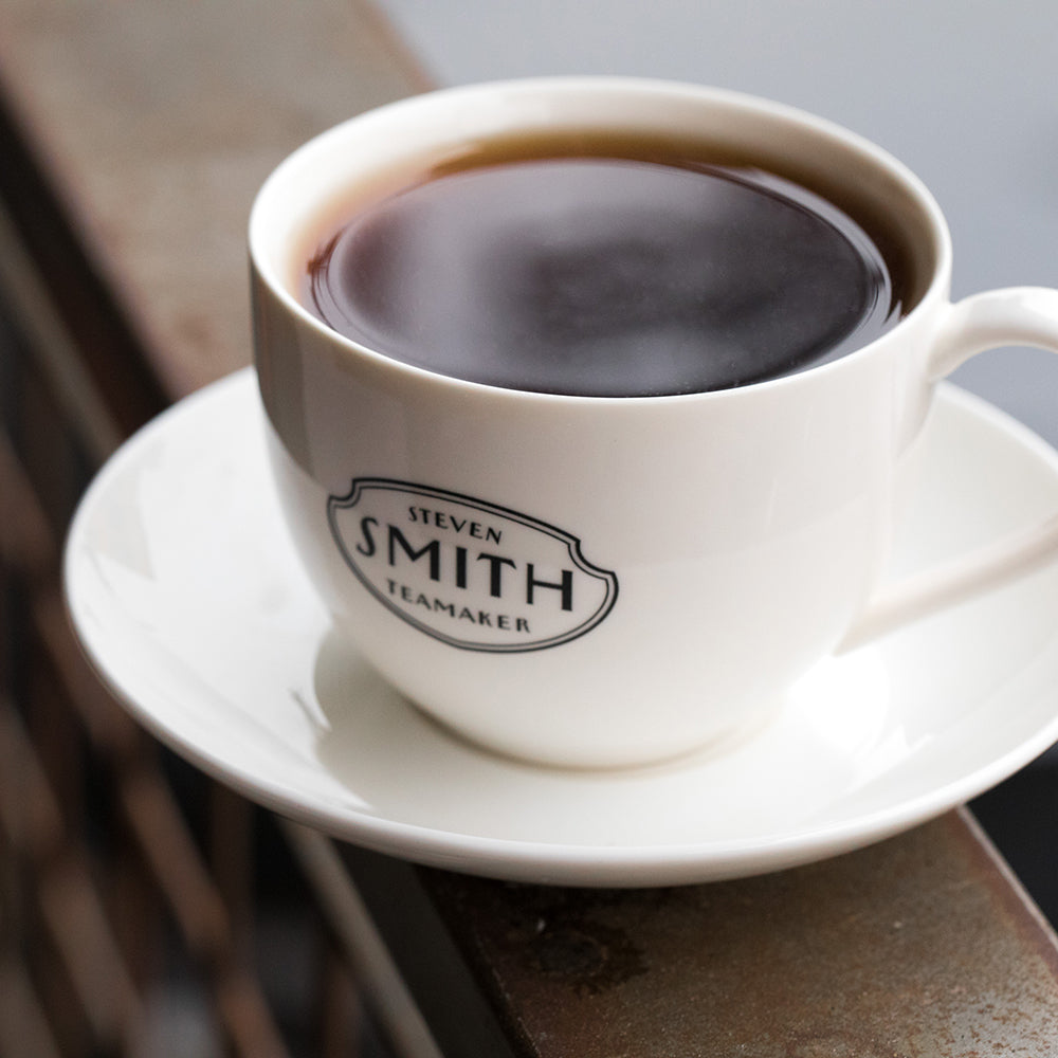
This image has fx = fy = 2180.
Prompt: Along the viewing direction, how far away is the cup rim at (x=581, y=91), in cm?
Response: The depth is 30 centimetres.

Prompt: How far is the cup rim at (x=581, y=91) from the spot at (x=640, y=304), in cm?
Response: Roughly 5 centimetres in a straight line.

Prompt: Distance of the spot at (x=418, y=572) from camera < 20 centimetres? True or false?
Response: False

